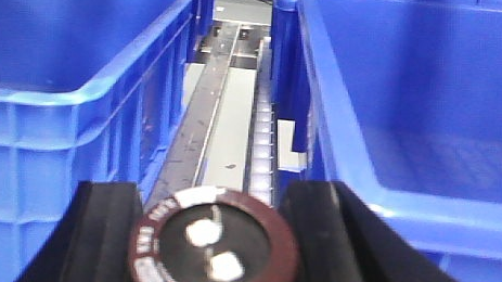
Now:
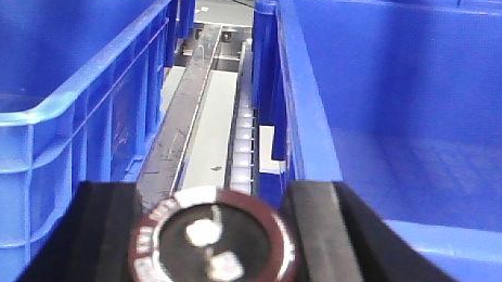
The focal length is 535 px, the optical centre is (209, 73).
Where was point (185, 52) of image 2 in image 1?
[204, 49]
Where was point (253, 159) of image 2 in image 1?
[272, 152]
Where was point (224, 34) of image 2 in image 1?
[243, 31]
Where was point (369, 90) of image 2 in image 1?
[387, 86]
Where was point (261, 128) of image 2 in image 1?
[280, 123]
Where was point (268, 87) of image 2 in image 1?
[287, 82]
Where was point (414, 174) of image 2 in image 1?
[432, 168]
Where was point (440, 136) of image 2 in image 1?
[458, 132]
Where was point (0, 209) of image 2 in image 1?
[43, 185]
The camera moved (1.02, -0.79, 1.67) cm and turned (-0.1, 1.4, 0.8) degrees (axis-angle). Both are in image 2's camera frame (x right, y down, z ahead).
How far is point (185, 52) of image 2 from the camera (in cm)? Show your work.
Same point in image 1: (204, 49)
Lens distortion: small
Without the rotation = (204, 49) rotated by (0.1, -1.4, -0.8) degrees = (191, 48)
Parallax in x = 191 - 185 = 6 px, too small to triangulate
Estimated depth: about 101.5 cm
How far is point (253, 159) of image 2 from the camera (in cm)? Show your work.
Same point in image 1: (272, 152)
Lens distortion: small
Without the rotation = (272, 152) rotated by (0.1, -1.4, -0.8) degrees = (260, 150)
Parallax in y = 150 - 159 = -9 px, too small to triangulate
Estimated depth: about 61.2 cm
